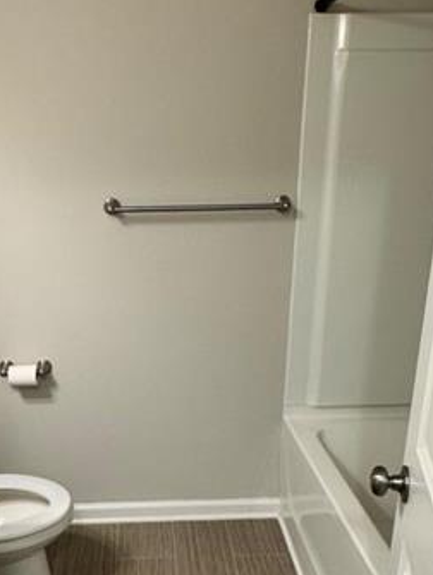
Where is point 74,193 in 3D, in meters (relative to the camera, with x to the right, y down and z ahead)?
(-0.49, -0.32, 2.14)

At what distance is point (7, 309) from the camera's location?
2.20 m

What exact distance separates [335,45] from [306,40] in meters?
0.09

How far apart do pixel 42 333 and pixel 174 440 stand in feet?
2.19

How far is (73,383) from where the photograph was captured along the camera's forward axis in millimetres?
2296

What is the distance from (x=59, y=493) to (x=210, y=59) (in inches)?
59.2

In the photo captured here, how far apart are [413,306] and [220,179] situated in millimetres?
857

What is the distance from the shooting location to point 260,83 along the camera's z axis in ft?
7.05

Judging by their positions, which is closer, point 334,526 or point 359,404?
point 334,526

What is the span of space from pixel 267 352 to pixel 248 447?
0.41m

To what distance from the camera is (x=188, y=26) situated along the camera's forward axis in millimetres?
2074

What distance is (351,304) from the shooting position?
234 centimetres

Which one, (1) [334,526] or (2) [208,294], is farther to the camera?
(2) [208,294]

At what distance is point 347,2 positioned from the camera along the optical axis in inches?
84.4

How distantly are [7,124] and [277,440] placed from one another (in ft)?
5.04

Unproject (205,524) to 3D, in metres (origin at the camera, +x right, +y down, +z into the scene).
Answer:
(-0.05, 0.97, 2.48)

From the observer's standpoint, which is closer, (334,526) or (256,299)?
(334,526)

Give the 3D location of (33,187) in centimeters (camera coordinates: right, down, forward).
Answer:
(-63, -33, 211)

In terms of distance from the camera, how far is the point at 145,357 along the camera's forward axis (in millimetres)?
2314

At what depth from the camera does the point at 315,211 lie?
226cm

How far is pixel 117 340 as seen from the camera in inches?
89.8
